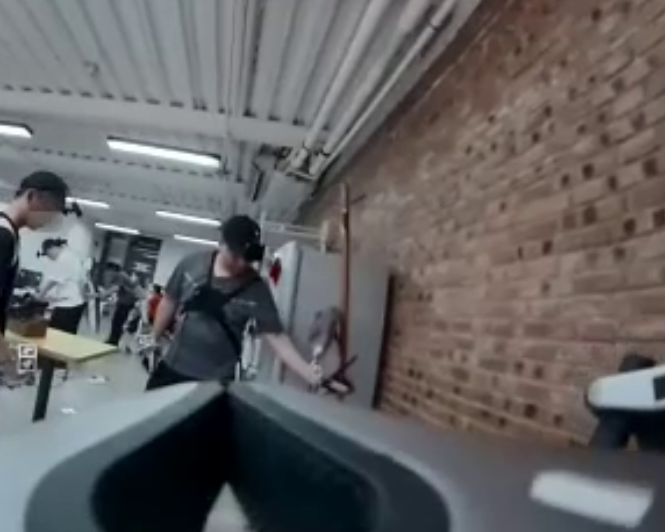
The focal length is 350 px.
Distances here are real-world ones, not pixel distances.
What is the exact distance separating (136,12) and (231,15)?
643 millimetres

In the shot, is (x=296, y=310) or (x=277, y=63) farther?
(x=277, y=63)

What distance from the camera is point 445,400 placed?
1380 millimetres

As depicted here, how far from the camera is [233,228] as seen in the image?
146.2 cm

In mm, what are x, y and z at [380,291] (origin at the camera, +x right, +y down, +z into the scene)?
(246, 132, 1891)

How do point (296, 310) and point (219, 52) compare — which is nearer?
point (296, 310)

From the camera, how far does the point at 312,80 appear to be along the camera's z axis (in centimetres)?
243.1

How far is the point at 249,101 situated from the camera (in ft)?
9.025

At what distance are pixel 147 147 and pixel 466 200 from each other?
2.851 meters

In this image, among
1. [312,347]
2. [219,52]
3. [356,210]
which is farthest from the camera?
[356,210]

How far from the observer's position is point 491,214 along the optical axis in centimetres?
129.5

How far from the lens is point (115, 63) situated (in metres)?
2.107

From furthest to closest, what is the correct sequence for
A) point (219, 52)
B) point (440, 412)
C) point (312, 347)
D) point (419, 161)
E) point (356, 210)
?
point (356, 210) > point (219, 52) > point (419, 161) > point (312, 347) > point (440, 412)

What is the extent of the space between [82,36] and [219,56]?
106.4cm

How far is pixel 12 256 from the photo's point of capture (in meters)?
0.893

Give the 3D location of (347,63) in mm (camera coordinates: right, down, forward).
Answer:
(131, -1060, 1724)

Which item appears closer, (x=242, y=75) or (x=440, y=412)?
(x=440, y=412)

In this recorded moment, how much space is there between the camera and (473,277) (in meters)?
1.362

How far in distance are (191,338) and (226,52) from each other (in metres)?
1.946

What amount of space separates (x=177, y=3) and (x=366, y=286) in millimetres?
1987

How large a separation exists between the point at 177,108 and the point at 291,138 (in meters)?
1.118

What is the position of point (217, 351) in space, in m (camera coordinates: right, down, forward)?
(-0.505, 0.407, 1.545)

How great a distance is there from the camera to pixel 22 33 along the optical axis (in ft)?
5.101
